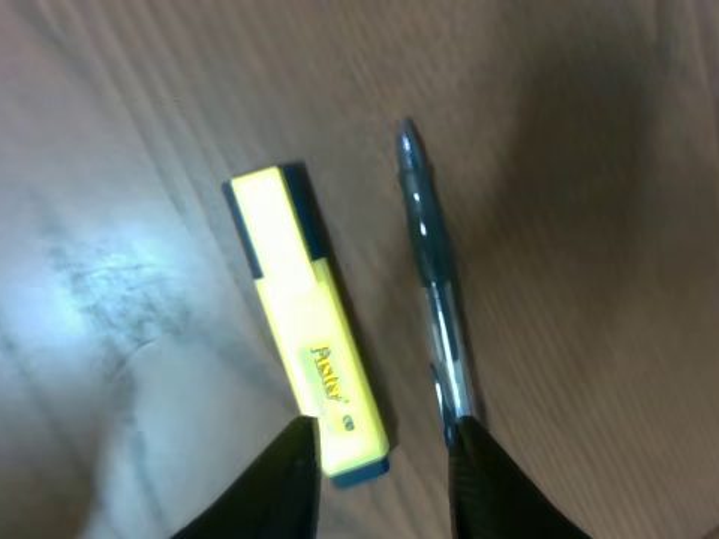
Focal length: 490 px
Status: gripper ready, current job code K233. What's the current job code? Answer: K233
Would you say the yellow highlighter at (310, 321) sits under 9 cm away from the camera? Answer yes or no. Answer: no
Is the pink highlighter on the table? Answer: There is a highlighter on the table, but it is yellow, not pink.
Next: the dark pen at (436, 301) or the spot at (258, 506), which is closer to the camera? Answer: the spot at (258, 506)
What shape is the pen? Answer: Long and thin, with a tapered tip
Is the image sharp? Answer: No, it's somewhat blurry
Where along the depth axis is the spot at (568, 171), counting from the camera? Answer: 17.8 cm
